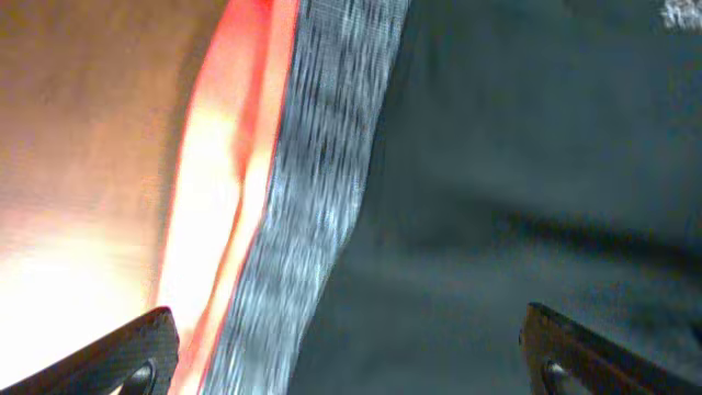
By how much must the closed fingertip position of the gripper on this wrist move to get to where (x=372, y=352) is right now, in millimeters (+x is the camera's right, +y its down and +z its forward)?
(11, 45, 86)

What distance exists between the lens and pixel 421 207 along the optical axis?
6.56 inches

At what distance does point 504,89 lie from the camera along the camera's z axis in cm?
15.8

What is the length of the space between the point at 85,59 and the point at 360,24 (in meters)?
0.110

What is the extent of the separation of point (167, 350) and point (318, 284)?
0.279 feet

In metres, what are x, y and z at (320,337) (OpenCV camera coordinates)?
(-0.016, 0.069, 0.176)

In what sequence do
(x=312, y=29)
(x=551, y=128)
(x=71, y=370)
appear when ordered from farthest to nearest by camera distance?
(x=551, y=128), (x=312, y=29), (x=71, y=370)

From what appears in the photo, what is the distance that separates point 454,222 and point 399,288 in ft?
0.137

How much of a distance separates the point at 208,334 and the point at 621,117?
0.725 ft

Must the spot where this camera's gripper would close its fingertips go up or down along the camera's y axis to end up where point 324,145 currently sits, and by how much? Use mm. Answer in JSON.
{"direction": "up", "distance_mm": 57}

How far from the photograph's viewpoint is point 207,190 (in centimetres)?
15.3

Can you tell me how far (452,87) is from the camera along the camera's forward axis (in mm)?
156

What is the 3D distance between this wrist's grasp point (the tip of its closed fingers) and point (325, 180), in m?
0.077

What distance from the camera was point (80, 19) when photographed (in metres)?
0.135

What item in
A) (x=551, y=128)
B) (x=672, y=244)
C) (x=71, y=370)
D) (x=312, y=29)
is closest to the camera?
(x=71, y=370)

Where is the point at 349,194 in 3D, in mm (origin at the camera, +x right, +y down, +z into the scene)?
(-1, -2, 161)

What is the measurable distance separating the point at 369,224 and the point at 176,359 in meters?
0.095

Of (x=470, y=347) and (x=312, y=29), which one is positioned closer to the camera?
(x=312, y=29)

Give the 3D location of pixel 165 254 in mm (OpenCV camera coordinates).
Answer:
(-84, 25, 158)

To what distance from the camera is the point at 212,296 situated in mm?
164

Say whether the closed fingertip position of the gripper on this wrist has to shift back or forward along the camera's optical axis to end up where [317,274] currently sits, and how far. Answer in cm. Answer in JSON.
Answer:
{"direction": "forward", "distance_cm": 7.3}

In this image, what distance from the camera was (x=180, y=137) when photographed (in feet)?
0.487

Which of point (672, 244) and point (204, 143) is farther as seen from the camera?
point (672, 244)

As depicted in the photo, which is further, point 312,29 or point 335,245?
point 335,245

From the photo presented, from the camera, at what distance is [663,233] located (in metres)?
0.183

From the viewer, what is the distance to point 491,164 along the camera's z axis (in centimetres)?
16.5
